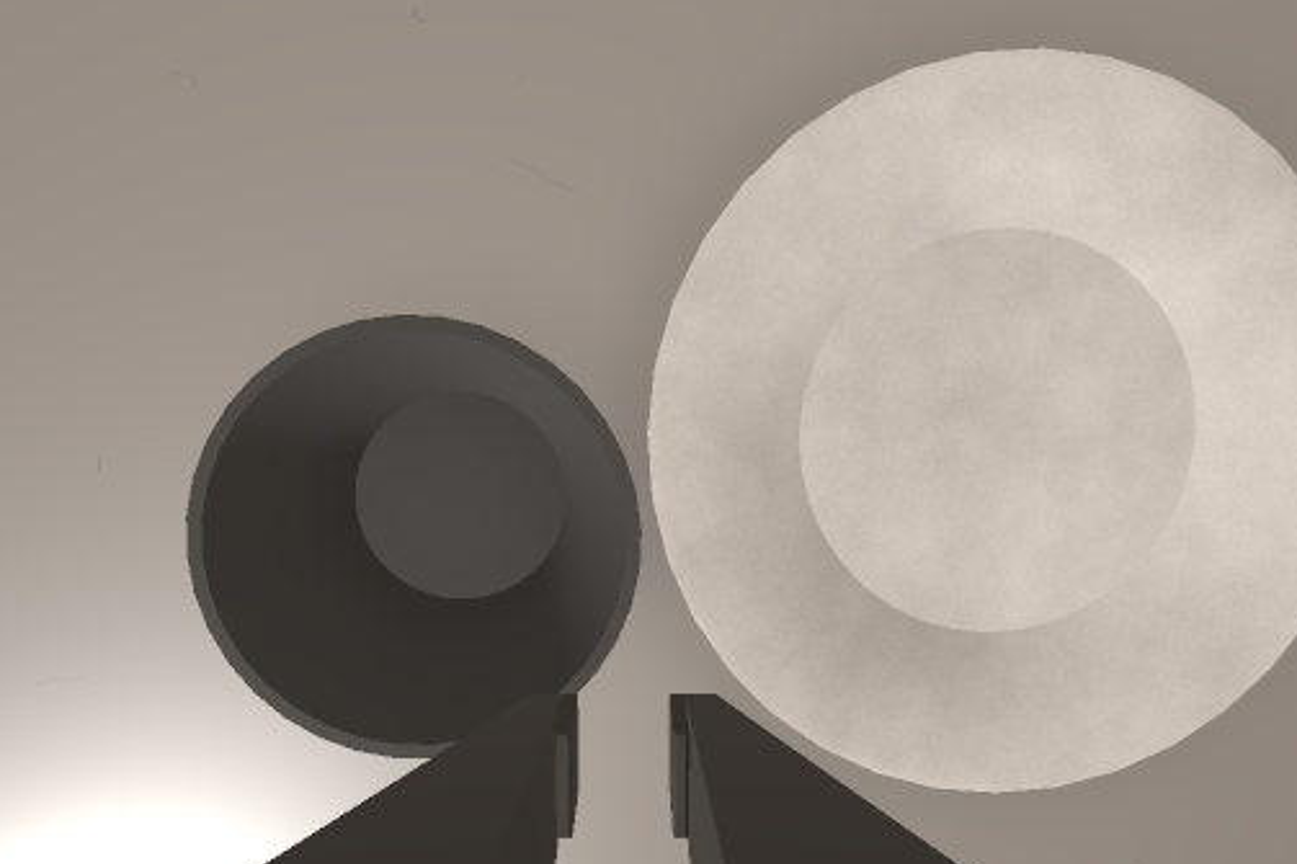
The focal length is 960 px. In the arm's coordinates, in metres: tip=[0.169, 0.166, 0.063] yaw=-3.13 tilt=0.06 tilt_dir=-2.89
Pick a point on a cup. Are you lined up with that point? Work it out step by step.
Cup: pixel (411, 532)
Going straight down, the gripper lands at: (607, 588)
Gap right in the picture ≈ -0.054 m
Gap up in the picture ≈ 0.018 m
Picture right, in the arm's axes = (cos(yaw), sin(yaw)) = (cos(-3.13), sin(-3.13)) = (-1.000, -0.012)
Picture up, in the arm's axes = (-sin(yaw), cos(yaw)) = (0.012, -1.000)
Move = gap right × picture right + gap up × picture up = -0.054 × (-1.000, -0.012) + 0.018 × (0.012, -1.000) = (0.054, -0.017) m
Target = tip + move = (0.169, 0.166) + (0.054, -0.017) = (0.223, 0.149) m
Length of the move = √(0.054² + (-0.017)²) = 0.057 m
Lined up (within 0.02 m)? 0.057 ≥ 0.02, so no
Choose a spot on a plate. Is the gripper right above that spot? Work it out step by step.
Plate: pixel (1012, 421)
Going straight down, the gripper lands at: (607, 588)
Gap right in the picture ≈ 0.115 m
Gap up in the picture ≈ 0.047 m
Picture right, in the arm's axes = (cos(yaw), sin(yaw)) = (cos(-3.13), sin(-3.13)) = (-1.000, -0.012)
Picture up, in the arm's axes = (-sin(yaw), cos(yaw)) = (0.012, -1.000)
Move = gap right × picture right + gap up × picture up = 0.115 × (-1.000, -0.012) + 0.047 × (0.012, -1.000) = (-0.114, -0.048) m
Target = tip + move = (0.169, 0.166) + (-0.114, -0.048) = (0.055, 0.118) m
Length of the move = √((-0.114)² + (-0.048)²) = 0.124 m
Lined up (within 0.02 m)? 0.124 ≥ 0.02, so no
